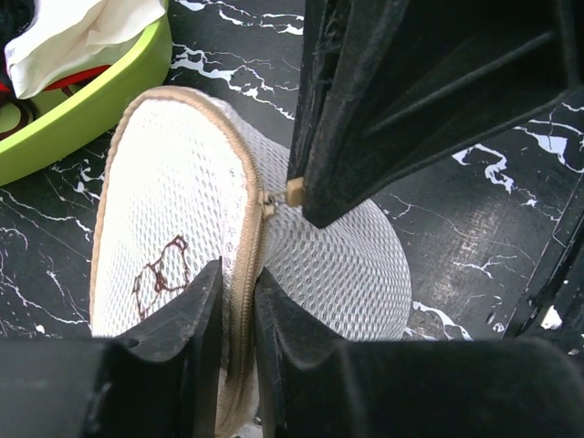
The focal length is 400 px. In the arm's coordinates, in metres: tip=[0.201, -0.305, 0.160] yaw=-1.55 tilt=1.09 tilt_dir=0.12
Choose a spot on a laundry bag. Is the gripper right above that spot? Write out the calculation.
Laundry bag: at (189, 213)
Where the gripper would land: (277, 288)
Offset right in the image ~ -0.018 m
Offset up in the image ~ 0.021 m
Image right, in the arm's axes = (cos(yaw), sin(yaw)) = (cos(-1.55), sin(-1.55)) = (0.021, -1.000)
Image up, in the arm's axes = (-sin(yaw), cos(yaw)) = (1.000, 0.021)
Move = offset right * image right + offset up * image up = -0.018 * (0.021, -1.000) + 0.021 * (1.000, 0.021) = (0.021, 0.018) m
Target = tip + move = (0.201, -0.305) + (0.021, 0.018) = (0.222, -0.287) m
Length of the move = sqrt(0.021**2 + 0.018**2) = 0.028 m
Lined up (within 0.02 m)? 0.028 >= 0.02, so no
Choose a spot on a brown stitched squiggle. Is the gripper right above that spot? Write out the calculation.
Brown stitched squiggle: at (178, 245)
Where the gripper would land: (277, 288)
Offset right in the image ~ -0.024 m
Offset up in the image ~ 0.010 m
Image right, in the arm's axes = (cos(yaw), sin(yaw)) = (cos(-1.55), sin(-1.55)) = (0.021, -1.000)
Image up, in the arm's axes = (-sin(yaw), cos(yaw)) = (1.000, 0.021)
Move = offset right * image right + offset up * image up = -0.024 * (0.021, -1.000) + 0.010 * (1.000, 0.021) = (0.009, 0.024) m
Target = tip + move = (0.201, -0.305) + (0.009, 0.024) = (0.210, -0.281) m
Length of the move = sqrt(0.009**2 + 0.024**2) = 0.026 m
Lined up (within 0.02 m)? 0.026 >= 0.02, so no
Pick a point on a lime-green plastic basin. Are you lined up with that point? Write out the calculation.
Lime-green plastic basin: at (81, 116)
Where the gripper would land: (277, 288)
Offset right in the image ~ -0.136 m
Offset up in the image ~ 0.121 m
Image right, in the arm's axes = (cos(yaw), sin(yaw)) = (cos(-1.55), sin(-1.55)) = (0.021, -1.000)
Image up, in the arm's axes = (-sin(yaw), cos(yaw)) = (1.000, 0.021)
Move = offset right * image right + offset up * image up = -0.136 * (0.021, -1.000) + 0.121 * (1.000, 0.021) = (0.118, 0.139) m
Target = tip + move = (0.201, -0.305) + (0.118, 0.139) = (0.319, -0.166) m
Length of the move = sqrt(0.118**2 + 0.139**2) = 0.182 m
Lined up (within 0.02 m)? 0.182 >= 0.02, so no
